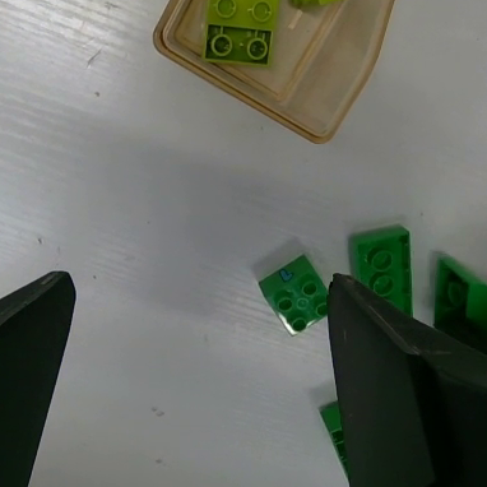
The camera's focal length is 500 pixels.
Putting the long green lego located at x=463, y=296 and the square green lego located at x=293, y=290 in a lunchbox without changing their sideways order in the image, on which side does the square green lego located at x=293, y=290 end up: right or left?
Left
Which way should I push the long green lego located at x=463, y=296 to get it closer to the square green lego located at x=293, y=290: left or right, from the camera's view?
Left
